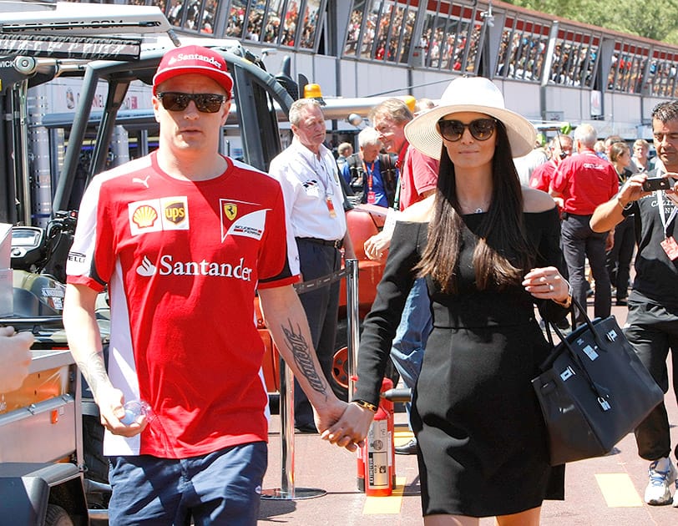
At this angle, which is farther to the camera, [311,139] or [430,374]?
[311,139]

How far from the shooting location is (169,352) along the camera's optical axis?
3338mm

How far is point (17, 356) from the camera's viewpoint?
299cm

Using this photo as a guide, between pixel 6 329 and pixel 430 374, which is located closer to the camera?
pixel 6 329

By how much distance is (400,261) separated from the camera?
13.1 ft

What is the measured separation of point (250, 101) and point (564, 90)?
53.0m

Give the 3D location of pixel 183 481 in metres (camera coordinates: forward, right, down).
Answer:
(3.35, -0.43, 0.61)

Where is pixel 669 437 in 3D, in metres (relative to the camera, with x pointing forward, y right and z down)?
(6.41, 1.76, 0.93)

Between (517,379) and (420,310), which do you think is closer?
(517,379)

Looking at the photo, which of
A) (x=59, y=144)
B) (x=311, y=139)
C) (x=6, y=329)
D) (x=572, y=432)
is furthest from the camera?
(x=59, y=144)

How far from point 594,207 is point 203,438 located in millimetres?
10045

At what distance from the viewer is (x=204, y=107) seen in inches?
138

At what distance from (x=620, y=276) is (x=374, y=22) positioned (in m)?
26.3

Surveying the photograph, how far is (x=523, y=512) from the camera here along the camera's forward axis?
3854 millimetres

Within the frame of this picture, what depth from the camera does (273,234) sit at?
3.62m

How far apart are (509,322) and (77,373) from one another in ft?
6.85

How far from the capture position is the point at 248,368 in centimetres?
343

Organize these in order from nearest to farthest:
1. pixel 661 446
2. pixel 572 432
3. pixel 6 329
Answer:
pixel 6 329 < pixel 572 432 < pixel 661 446

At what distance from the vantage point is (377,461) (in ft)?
21.8

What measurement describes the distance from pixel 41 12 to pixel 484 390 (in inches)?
199

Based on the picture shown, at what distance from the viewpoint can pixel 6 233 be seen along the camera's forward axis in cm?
471

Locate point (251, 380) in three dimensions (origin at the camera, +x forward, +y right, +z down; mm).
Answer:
(3451, -251, 337)

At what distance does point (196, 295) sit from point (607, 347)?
142 cm
